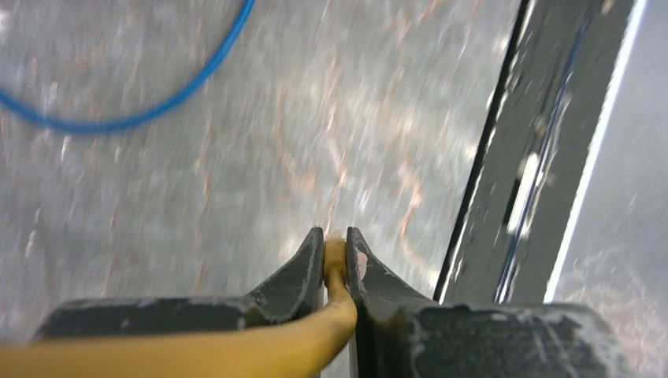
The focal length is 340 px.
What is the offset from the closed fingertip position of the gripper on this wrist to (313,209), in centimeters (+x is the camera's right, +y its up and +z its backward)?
(-1.8, 0.4, -10.6)

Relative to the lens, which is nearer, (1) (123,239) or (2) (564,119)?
(1) (123,239)

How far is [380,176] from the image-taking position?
0.268 metres

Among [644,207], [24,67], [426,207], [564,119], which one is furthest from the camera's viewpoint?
[644,207]

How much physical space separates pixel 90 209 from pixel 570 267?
1.350 feet

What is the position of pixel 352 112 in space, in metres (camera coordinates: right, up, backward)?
(0.010, 0.058, -0.256)

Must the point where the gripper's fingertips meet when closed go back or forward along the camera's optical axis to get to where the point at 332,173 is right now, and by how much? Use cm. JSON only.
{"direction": "forward", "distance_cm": 10.7}

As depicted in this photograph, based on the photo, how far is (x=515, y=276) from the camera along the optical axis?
31.7 centimetres

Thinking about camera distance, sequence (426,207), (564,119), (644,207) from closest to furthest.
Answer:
(426,207), (564,119), (644,207)

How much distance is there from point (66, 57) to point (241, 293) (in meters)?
0.184

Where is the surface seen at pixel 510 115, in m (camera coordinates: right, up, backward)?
(0.151, 0.066, -0.298)

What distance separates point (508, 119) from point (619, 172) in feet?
0.490

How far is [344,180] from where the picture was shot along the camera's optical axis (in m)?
0.260

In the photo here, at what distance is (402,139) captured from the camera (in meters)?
0.270

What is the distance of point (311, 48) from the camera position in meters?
0.241

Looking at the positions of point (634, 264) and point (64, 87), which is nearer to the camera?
point (64, 87)

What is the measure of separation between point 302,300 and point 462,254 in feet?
0.837

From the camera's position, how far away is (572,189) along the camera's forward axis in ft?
1.068

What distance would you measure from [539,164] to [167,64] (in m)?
0.315

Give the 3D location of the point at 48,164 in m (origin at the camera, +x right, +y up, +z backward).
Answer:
(-0.175, 0.016, -0.203)

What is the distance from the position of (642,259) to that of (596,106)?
7.12 inches

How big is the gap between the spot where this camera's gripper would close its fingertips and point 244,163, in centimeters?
11.5

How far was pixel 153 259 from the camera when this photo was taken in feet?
0.741

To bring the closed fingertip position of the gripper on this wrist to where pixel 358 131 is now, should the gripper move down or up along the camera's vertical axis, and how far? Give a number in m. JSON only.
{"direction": "up", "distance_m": 0.063}

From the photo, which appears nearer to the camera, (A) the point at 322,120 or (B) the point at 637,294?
(A) the point at 322,120

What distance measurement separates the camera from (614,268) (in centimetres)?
35.6

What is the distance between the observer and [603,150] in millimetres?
332
